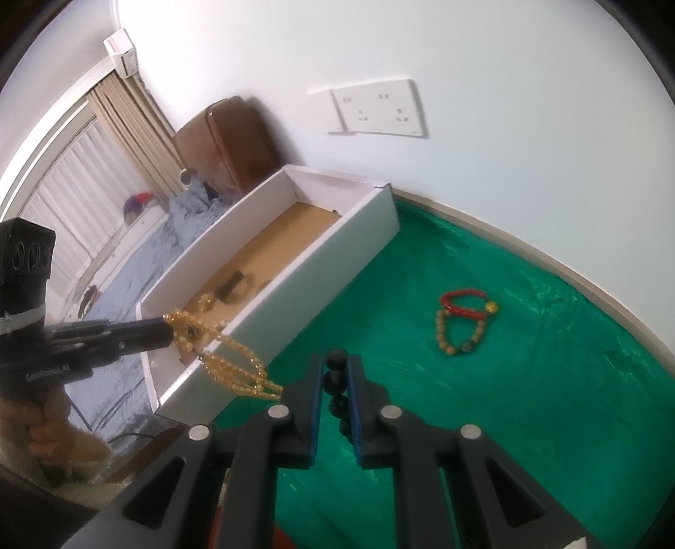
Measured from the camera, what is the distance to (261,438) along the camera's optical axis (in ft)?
0.208

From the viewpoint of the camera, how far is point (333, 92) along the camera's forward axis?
354mm

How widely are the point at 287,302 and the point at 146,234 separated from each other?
127.78 inches

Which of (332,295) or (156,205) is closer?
(332,295)

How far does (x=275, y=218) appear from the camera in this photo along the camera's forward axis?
611 millimetres

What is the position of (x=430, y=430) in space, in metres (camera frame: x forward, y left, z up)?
(0.070, -0.031, -0.044)

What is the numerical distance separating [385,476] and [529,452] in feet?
0.552

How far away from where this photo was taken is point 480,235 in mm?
337

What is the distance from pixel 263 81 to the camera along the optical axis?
1.515 feet

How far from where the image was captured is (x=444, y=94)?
22.9 cm

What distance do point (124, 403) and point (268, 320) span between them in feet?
3.821

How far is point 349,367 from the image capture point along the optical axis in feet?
0.350

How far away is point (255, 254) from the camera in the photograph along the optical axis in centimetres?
55.1

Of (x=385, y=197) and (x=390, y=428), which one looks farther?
(x=385, y=197)

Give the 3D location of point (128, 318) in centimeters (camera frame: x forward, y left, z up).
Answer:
(120.1, 123.4, -15.9)

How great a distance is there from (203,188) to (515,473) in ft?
6.207

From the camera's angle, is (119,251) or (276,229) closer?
(276,229)
